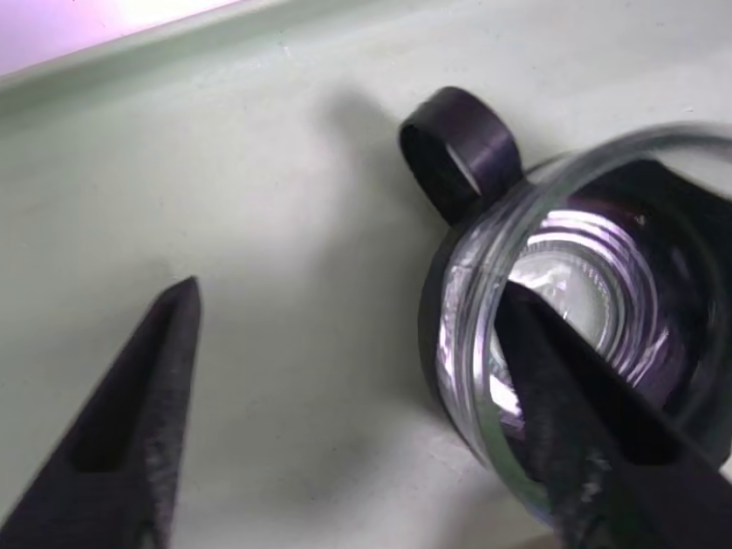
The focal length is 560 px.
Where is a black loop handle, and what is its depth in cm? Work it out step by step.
Location: (459, 147)
Edges: (418, 181), (501, 121)
Apparent span = √((501 - 418)² + (181 - 121)²) = 102 px
Physical span ≈ 2.4 cm
Depth = focal length · physical span / apparent span = 560 · 2.4 / 102 = 13.2 cm
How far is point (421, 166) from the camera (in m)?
0.137
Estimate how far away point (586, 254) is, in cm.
14.3
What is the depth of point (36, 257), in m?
0.141
